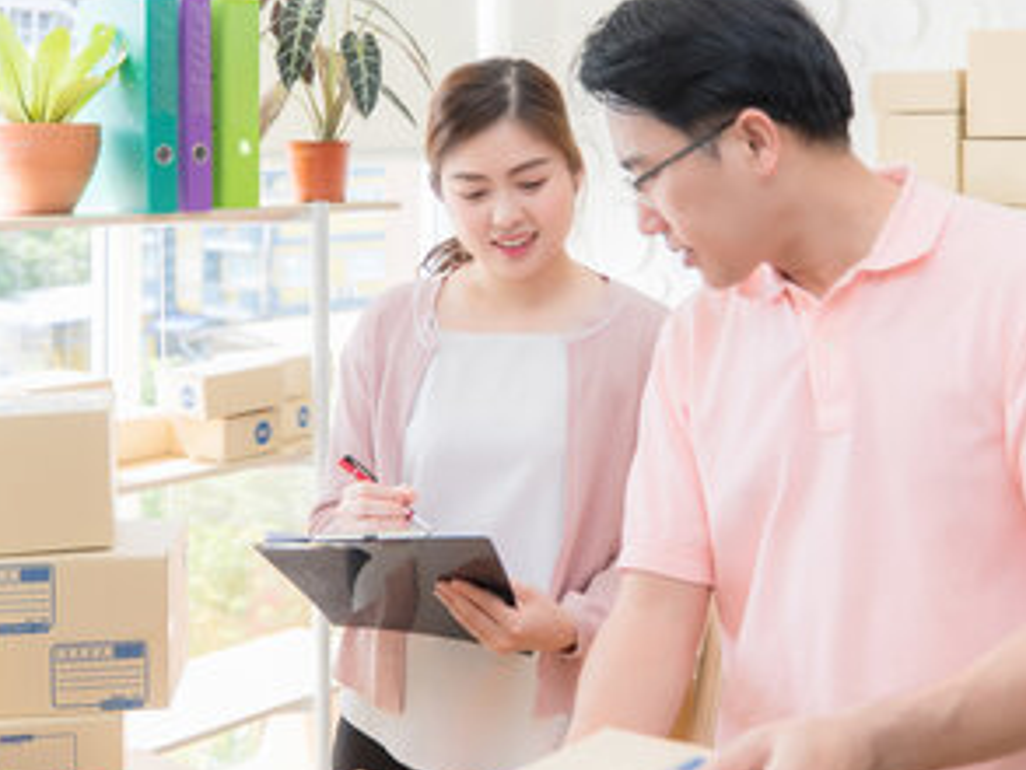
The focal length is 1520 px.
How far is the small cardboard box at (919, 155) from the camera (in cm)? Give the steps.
Opposite edges: (875, 152), (962, 152)
True size ≈ 16.1 cm
Size in the image = 962 − 875 = 87 px
Depth = focal length × true size / size in the image = 1520 × 16.1 / 87 = 281.3 cm
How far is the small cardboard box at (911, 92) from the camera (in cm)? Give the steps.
Opposite edges: (871, 91), (965, 91)
True size ≈ 17.3 cm
Size in the image = 965 − 871 = 94 px
Depth = focal length × true size / size in the image = 1520 × 17.3 / 94 = 279.7 cm
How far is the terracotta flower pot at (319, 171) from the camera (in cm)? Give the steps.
Opposite edges: (318, 139), (318, 203)
True size ≈ 12.6 cm
Size in the image = 203 − 139 = 64 px
Depth = focal length × true size / size in the image = 1520 × 12.6 / 64 = 299.2 cm
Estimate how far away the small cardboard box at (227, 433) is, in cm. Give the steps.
Opposite edges: (175, 441), (282, 432)
True size ≈ 20.3 cm
Size in the image = √((282 − 175)² + (441 − 432)²) = 107 px
Depth = focal length × true size / size in the image = 1520 × 20.3 / 107 = 288.4 cm
